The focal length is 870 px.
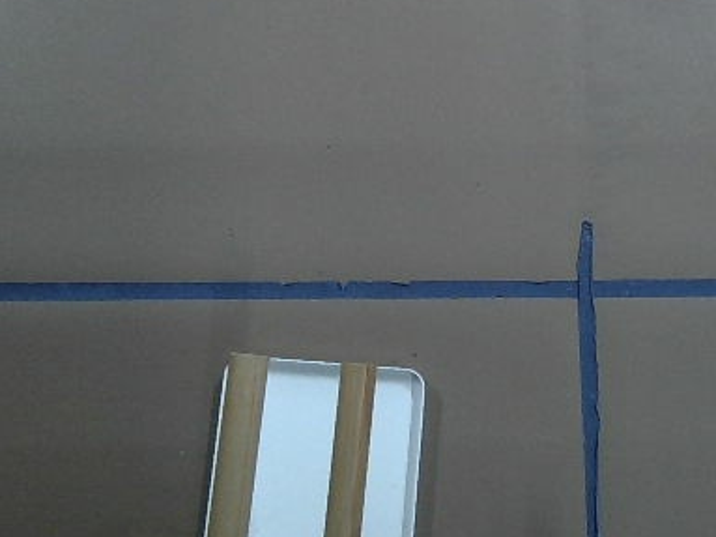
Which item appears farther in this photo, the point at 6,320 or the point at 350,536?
the point at 6,320

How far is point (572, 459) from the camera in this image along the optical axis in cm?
45.8

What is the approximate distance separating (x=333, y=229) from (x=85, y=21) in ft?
0.618

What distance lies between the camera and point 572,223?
18.80 inches

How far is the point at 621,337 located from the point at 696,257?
0.206 feet

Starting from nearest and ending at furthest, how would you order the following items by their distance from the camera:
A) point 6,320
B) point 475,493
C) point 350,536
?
point 350,536, point 475,493, point 6,320

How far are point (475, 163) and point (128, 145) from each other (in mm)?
195

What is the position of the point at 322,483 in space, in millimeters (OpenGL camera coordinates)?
(-18, -113, -464)

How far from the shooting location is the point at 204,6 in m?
0.511

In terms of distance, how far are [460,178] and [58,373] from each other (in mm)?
241

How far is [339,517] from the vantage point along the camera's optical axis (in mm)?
360

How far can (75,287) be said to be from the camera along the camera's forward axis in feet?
1.609

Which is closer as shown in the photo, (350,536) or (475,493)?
(350,536)

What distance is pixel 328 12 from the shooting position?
506 millimetres

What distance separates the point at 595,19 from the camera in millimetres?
495

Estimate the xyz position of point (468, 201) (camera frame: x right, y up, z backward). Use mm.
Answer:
(62, 38, -483)

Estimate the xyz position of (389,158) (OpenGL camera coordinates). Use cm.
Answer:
(1.8, 6.2, -49.0)

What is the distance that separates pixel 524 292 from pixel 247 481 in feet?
0.663

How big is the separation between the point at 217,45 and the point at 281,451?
231mm

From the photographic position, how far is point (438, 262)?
479 mm

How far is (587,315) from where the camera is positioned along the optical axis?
1.540 feet

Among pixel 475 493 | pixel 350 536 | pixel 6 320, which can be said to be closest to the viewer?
pixel 350 536
